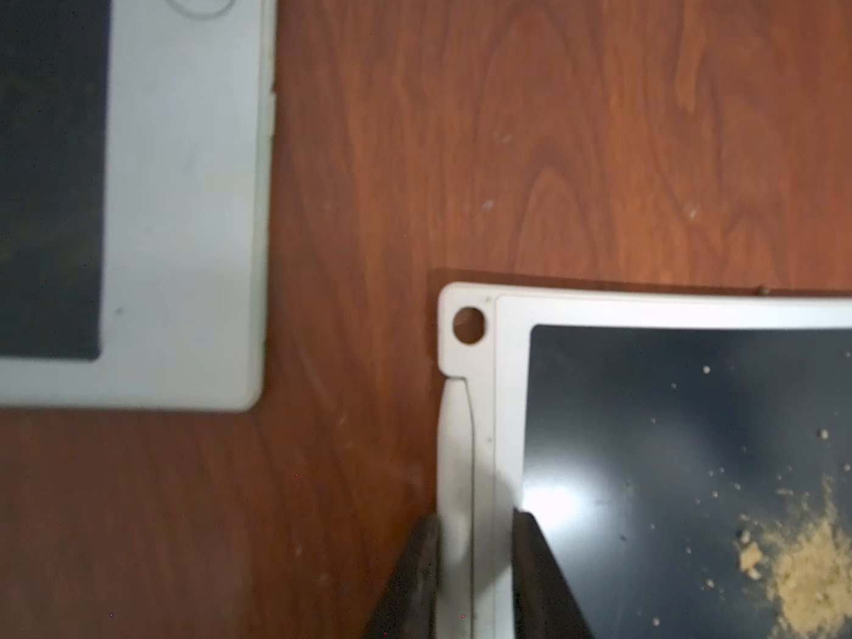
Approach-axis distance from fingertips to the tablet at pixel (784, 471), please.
roughly 0.9 in
